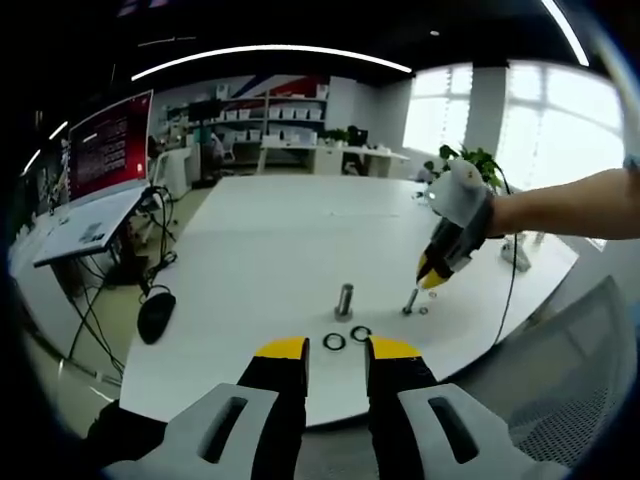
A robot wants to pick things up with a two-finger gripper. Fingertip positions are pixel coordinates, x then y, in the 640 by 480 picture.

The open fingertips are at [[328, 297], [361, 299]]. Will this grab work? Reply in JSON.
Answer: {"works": true}

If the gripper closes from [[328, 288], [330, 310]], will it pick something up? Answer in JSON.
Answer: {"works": false, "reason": "misses"}

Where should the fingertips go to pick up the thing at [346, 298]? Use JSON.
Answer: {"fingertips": [[332, 300], [358, 299]]}

